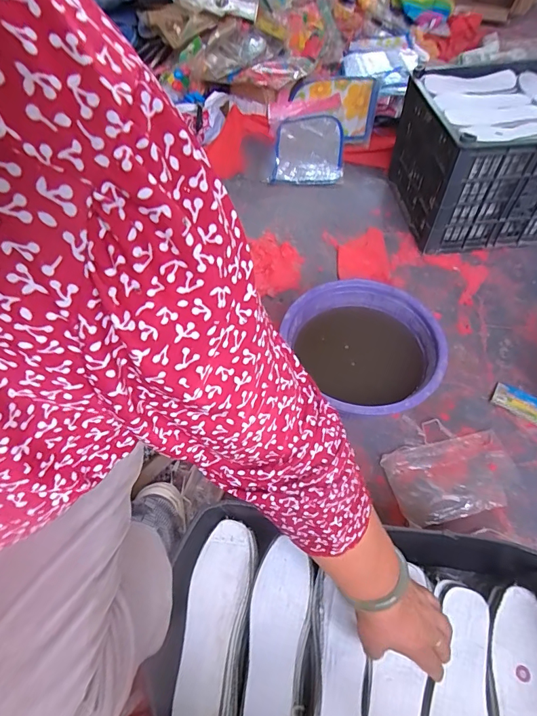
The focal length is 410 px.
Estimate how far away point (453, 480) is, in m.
0.699
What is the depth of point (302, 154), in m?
1.234
